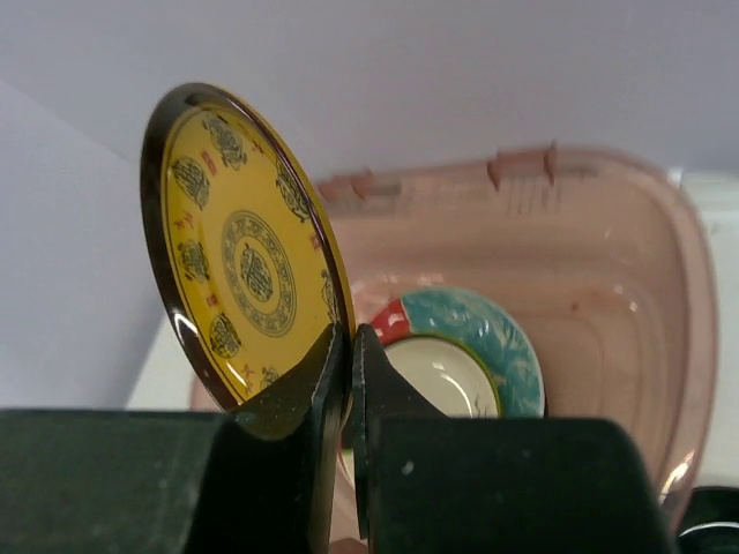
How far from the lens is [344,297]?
14.6 cm

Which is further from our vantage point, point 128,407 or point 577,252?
point 128,407

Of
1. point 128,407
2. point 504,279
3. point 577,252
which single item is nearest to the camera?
point 577,252

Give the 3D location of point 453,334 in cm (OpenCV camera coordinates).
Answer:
(8.0, 4.8, 43.3)

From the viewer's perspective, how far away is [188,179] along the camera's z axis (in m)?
0.201

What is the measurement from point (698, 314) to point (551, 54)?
0.788 feet

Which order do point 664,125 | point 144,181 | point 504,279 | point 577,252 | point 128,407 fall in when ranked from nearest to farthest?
1. point 144,181
2. point 664,125
3. point 577,252
4. point 504,279
5. point 128,407

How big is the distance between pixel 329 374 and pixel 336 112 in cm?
43.0

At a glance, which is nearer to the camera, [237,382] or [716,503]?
[237,382]

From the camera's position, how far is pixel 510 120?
41.2cm

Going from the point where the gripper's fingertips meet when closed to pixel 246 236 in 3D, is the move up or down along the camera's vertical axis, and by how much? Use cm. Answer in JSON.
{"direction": "up", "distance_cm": 3.6}

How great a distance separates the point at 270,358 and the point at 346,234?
1.475 feet

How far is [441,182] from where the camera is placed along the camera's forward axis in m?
0.564

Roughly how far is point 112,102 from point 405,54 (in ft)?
1.431

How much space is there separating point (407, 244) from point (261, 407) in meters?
0.497

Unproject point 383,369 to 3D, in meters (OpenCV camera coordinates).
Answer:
(0.003, 0.019, 0.102)

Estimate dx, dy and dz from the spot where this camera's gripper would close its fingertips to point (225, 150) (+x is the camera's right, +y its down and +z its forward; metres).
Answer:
(-0.050, -0.069, 0.027)

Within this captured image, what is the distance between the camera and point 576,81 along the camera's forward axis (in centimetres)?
35.1

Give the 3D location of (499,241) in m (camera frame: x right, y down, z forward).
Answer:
(0.142, -0.046, 0.496)

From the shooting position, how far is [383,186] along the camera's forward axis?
60.5 cm

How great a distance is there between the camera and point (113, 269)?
764 millimetres

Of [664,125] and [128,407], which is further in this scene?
[128,407]

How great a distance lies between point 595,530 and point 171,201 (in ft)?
0.714

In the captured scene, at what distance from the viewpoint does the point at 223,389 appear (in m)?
0.218

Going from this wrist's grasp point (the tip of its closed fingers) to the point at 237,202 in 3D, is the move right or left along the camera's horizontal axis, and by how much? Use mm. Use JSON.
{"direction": "left", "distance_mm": 48}

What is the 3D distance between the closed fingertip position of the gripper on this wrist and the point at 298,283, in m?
0.032

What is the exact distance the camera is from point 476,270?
0.497 m
